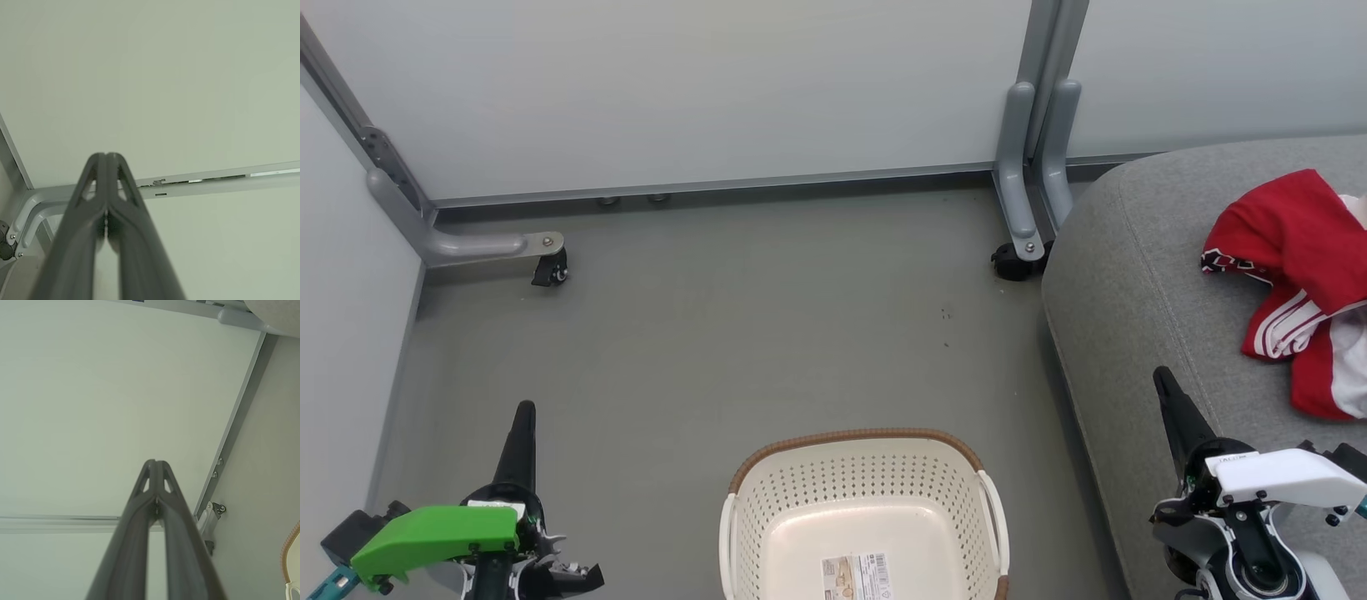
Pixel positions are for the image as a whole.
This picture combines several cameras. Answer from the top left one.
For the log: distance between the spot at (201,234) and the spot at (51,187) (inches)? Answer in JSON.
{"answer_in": 20.7}
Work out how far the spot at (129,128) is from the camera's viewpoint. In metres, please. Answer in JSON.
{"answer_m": 0.820}
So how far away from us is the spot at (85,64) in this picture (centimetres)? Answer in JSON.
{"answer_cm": 71.5}
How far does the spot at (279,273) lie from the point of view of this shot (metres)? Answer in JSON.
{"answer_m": 1.178}
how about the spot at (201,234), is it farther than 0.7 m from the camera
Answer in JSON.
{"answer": true}
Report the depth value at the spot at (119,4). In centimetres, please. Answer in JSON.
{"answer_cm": 64.6}
